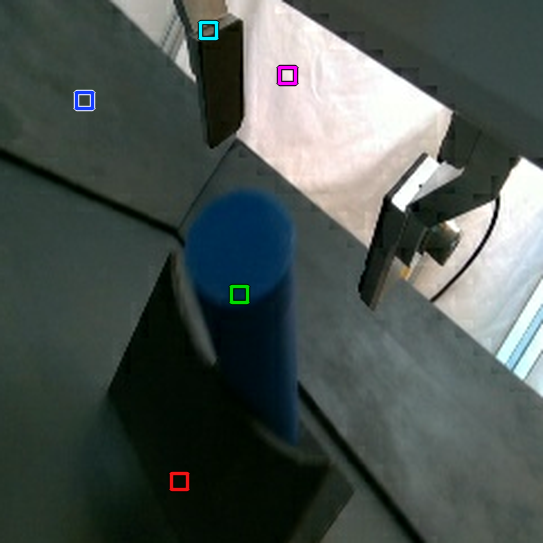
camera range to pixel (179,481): 17 centimetres
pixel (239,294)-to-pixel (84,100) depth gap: 29 centimetres
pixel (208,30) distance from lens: 12 centimetres
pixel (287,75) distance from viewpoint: 75 centimetres
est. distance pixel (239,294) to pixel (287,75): 71 centimetres
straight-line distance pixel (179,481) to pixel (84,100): 37 centimetres
